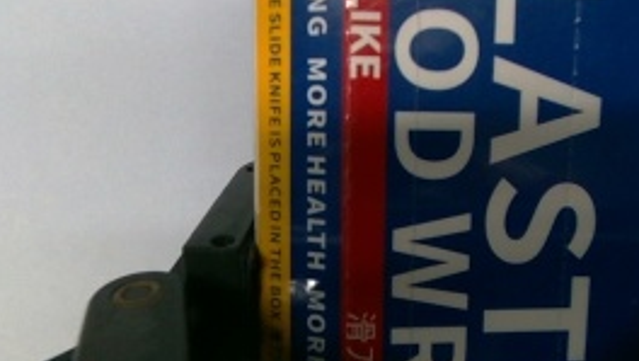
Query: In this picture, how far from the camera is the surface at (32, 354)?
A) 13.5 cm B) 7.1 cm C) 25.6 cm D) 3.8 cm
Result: A
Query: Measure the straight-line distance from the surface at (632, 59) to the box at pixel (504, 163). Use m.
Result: 0.017 m
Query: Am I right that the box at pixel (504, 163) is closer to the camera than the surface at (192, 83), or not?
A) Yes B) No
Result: A
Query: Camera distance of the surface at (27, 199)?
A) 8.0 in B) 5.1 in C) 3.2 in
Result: B
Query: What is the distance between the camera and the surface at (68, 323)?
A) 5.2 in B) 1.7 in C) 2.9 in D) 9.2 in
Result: A
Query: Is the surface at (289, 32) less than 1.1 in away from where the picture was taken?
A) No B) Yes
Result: A
